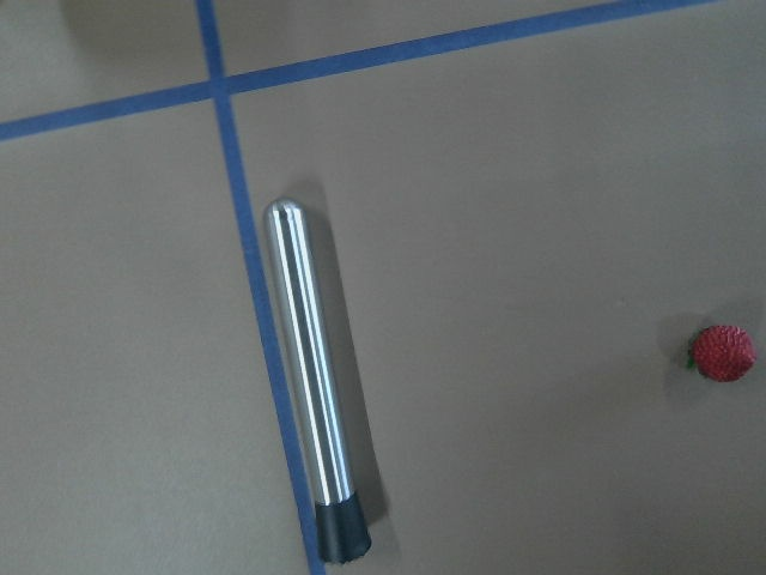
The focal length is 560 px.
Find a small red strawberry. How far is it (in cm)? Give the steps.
Location: (722, 352)
Opposite edges: (722, 326), (722, 381)
Apparent span = 381 − 326 = 55 px
True span ≈ 3.0 cm
Depth = focal length × true span ÷ apparent span = 560 × 3.0 ÷ 55 = 30.5 cm
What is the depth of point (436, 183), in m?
0.317
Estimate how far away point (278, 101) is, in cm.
31.6
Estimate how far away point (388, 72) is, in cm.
31.1
